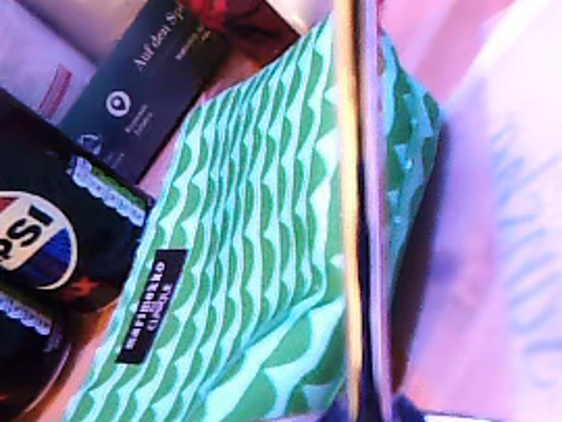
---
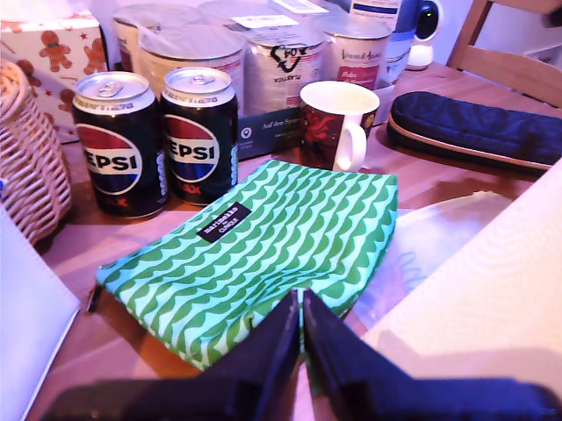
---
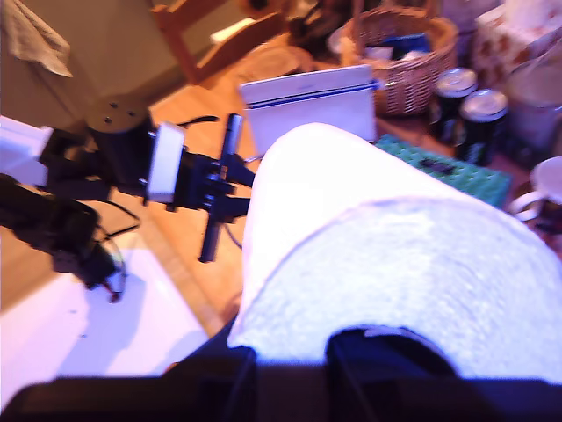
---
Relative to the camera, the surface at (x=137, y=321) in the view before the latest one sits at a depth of 0.254 metres.
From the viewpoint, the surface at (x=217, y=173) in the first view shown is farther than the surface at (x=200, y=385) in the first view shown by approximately 0.064 metres.
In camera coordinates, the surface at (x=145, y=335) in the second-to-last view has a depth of 0.269 metres.
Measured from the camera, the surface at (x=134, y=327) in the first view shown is 0.392 metres away.
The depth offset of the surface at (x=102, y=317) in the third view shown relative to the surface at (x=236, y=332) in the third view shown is 0.527 metres.
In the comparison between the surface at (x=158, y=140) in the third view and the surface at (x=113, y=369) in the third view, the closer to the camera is the surface at (x=158, y=140) in the third view.
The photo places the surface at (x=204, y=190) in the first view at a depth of 0.409 metres.
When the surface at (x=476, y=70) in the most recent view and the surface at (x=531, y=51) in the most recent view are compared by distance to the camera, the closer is the surface at (x=531, y=51) in the most recent view.
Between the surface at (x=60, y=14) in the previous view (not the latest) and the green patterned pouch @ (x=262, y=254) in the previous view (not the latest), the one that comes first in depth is the green patterned pouch @ (x=262, y=254) in the previous view (not the latest).
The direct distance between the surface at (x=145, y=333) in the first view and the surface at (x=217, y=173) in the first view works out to 0.073 metres.
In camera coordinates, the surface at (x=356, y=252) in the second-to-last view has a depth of 0.282 metres.
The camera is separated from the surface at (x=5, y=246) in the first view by 0.404 metres.
